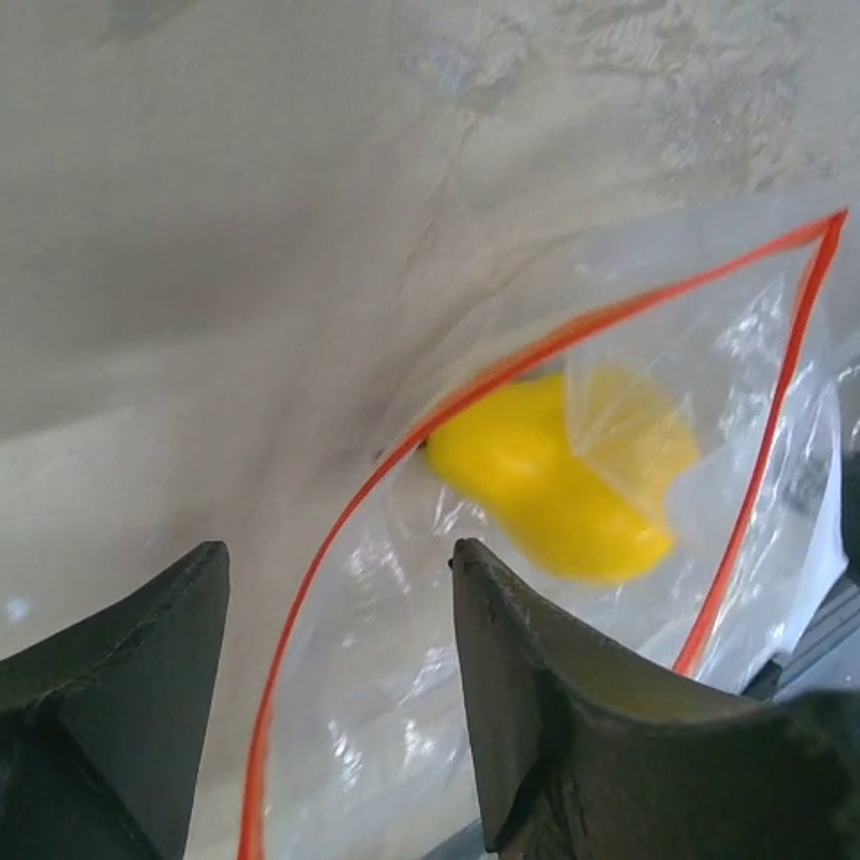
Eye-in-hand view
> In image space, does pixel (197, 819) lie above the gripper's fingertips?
no
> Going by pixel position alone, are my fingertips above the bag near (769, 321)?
no
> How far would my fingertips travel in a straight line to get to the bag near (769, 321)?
11.7 inches
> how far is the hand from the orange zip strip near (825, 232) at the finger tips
12.9 inches
